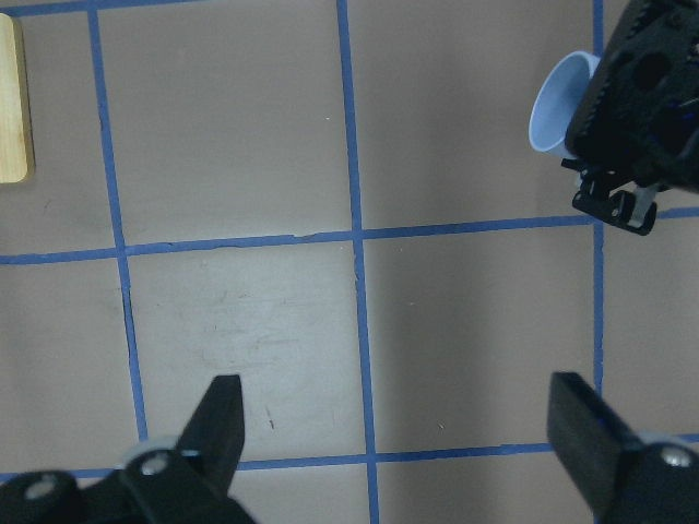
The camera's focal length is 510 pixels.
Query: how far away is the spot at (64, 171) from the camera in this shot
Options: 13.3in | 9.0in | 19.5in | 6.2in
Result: 19.5in
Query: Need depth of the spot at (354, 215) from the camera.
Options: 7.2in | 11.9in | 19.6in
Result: 19.6in
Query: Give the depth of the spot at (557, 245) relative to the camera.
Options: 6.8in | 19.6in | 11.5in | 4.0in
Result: 19.6in
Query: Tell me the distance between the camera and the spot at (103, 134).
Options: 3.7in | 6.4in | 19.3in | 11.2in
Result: 19.3in
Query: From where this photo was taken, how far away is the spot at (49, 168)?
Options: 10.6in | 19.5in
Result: 19.5in
